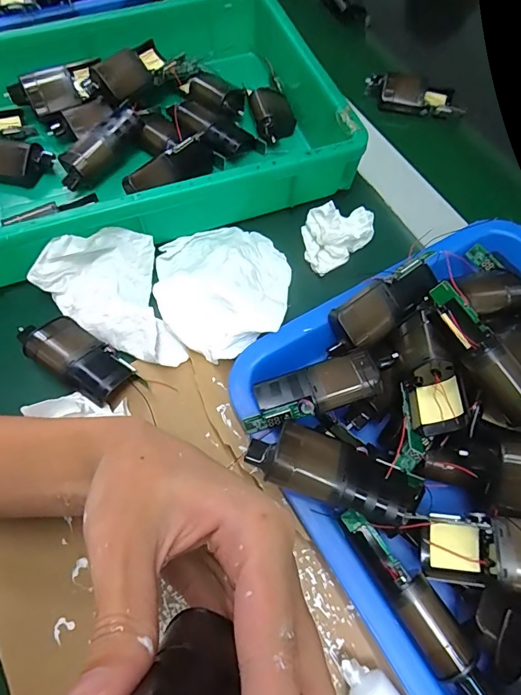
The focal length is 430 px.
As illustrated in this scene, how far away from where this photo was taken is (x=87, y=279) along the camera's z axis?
1.063 ft

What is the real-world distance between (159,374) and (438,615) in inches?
8.58

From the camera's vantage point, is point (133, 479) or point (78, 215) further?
point (78, 215)

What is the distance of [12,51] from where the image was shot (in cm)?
38.5

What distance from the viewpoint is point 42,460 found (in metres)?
0.21

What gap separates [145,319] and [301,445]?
0.480 ft

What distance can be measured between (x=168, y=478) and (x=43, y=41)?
43.4 cm

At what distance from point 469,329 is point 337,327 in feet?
0.26

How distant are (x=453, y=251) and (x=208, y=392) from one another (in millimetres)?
210

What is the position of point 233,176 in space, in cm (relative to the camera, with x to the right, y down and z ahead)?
(-2.0, -12.4, 30.8)

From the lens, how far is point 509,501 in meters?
0.22

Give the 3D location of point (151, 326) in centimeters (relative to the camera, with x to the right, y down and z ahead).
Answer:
(-7.8, -1.5, 30.6)

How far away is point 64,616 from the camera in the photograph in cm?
24.5

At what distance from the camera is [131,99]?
398mm

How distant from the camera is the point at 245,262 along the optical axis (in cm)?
32.3

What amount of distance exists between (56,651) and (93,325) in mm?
198

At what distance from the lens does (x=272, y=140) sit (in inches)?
15.48

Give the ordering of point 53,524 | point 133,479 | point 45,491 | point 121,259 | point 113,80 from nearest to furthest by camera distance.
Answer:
point 133,479 < point 45,491 < point 53,524 < point 121,259 < point 113,80

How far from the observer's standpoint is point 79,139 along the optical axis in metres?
0.38

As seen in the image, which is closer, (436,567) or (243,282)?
(436,567)

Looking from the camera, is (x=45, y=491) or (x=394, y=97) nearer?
(x=45, y=491)

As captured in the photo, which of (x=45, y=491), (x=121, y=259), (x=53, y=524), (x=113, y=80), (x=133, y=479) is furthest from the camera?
(x=113, y=80)

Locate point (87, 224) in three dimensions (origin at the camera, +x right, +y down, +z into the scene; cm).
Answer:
(-12.1, -8.7, 29.8)
